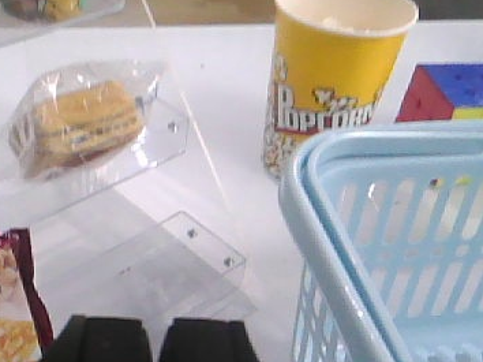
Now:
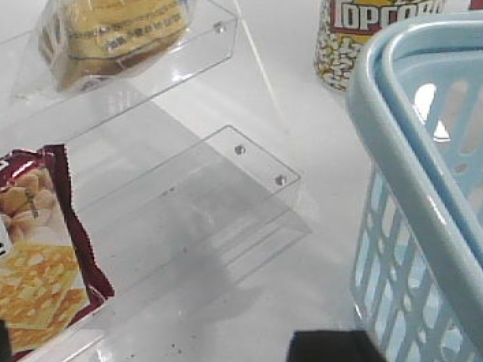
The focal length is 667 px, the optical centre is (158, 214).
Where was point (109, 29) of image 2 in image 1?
[73, 128]
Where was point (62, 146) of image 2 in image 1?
[26, 230]
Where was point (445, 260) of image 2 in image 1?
[356, 337]
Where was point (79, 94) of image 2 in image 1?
[45, 183]
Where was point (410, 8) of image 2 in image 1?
[342, 115]
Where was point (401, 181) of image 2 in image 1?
[321, 268]
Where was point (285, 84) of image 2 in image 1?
[235, 175]
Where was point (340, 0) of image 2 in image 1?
[282, 105]
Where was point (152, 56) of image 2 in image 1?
[111, 152]
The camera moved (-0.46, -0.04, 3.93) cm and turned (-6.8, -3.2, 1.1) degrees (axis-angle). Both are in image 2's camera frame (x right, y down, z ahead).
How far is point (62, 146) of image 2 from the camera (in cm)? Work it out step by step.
Same point in image 1: (26, 230)
Lens distortion: small
Without the rotation = (26, 230) rotated by (6.8, 3.2, -1.1) degrees = (63, 153)
Shift in y = 153 - 146 = 7 px, too small to triangulate
Depth by eye ≈ 37.6 cm
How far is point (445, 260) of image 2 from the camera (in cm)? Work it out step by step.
Same point in image 1: (356, 337)
Lens distortion: small
Without the rotation = (356, 337) rotated by (6.8, 3.2, -1.1) degrees = (396, 254)
Shift in x = 396 - 445 = -49 px
Pixels from centre = 396 - 158 = 238 px
Depth = (focal length * move right - pixels from centre * move ahead) / shift = (667 * (-0.46) - 238 * 3.93) / (-49) = (-306.82 - 935.34) / (-49) = -1242.16 / (-49) = 25.4 cm
